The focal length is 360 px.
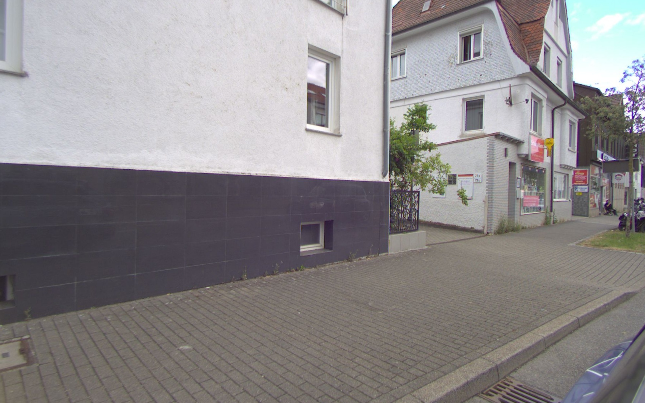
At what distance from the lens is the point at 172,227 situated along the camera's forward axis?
4454 millimetres

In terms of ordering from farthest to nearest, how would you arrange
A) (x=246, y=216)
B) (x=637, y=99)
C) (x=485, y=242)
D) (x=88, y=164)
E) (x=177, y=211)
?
1. (x=637, y=99)
2. (x=485, y=242)
3. (x=246, y=216)
4. (x=177, y=211)
5. (x=88, y=164)

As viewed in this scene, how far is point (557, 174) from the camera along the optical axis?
18.8 m

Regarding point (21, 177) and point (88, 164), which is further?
point (88, 164)

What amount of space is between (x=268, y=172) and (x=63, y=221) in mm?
2750

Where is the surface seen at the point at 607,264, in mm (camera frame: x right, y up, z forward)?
(6257, -1319, 8118)

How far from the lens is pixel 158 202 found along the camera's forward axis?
4.34 meters

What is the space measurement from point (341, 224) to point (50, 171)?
457cm

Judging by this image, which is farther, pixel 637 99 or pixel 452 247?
pixel 637 99

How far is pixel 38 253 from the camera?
11.5 ft

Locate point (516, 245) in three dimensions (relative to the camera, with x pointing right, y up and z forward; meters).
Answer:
(5.39, -1.17, 10.15)

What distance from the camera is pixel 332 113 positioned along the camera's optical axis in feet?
22.2

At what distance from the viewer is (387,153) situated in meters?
7.63

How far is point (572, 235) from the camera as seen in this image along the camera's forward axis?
13.1 metres

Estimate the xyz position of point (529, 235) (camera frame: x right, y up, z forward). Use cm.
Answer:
(713, -112, 1263)

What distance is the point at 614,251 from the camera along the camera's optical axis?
989 cm

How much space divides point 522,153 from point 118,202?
14939 millimetres

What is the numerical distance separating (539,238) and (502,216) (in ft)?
4.86

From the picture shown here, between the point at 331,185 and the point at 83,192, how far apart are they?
12.8 feet

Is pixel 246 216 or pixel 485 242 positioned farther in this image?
pixel 485 242

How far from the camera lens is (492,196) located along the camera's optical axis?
12715 mm

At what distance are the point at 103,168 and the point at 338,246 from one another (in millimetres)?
4101

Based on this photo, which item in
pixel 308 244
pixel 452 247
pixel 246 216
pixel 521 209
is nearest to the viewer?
pixel 246 216
